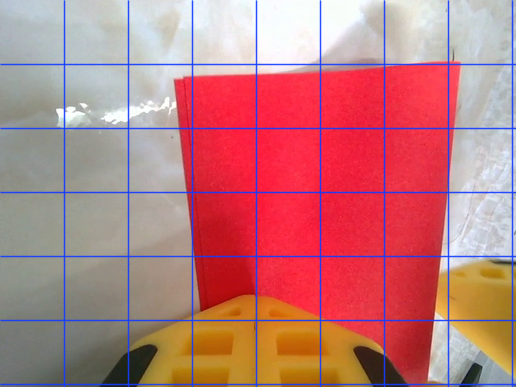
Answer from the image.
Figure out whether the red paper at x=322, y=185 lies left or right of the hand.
right
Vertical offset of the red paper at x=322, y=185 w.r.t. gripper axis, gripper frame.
1.4 in up
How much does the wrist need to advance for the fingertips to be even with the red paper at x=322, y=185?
0.5 in
